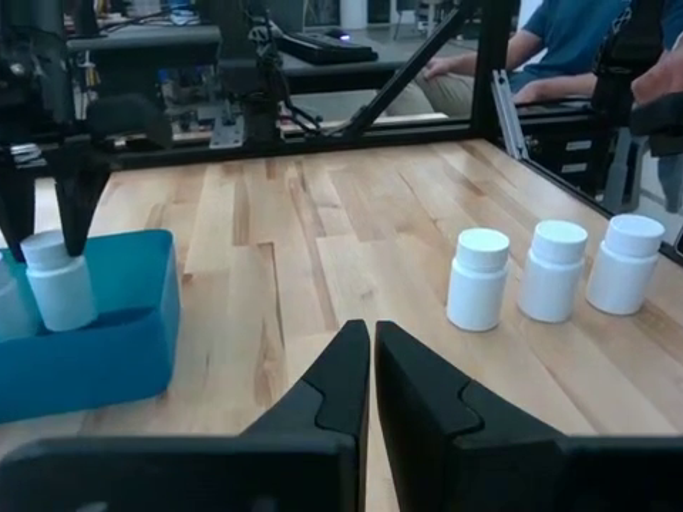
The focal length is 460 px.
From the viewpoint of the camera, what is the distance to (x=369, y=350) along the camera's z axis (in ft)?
0.288

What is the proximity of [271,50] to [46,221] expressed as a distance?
1.247ft

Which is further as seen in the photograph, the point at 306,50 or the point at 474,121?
the point at 306,50

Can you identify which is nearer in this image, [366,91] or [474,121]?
[474,121]

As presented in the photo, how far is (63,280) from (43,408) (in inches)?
3.72

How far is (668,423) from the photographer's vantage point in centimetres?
28.2

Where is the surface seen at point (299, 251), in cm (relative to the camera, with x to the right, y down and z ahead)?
(-4.3, -0.5, 46.4)

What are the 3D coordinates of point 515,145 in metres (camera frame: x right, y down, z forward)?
(0.271, -0.172, 0.725)

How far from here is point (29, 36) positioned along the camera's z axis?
300 mm

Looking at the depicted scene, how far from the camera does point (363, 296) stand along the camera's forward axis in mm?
396

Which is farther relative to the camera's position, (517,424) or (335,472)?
(517,424)

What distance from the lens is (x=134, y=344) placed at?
0.880 ft

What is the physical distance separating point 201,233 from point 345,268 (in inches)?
6.82

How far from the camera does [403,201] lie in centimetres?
56.2

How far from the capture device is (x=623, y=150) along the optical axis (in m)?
0.916

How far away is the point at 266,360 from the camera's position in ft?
1.089

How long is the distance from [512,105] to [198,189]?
511mm

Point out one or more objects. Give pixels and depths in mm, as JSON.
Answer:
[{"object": "basket", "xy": [84, 356], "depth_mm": 262}]
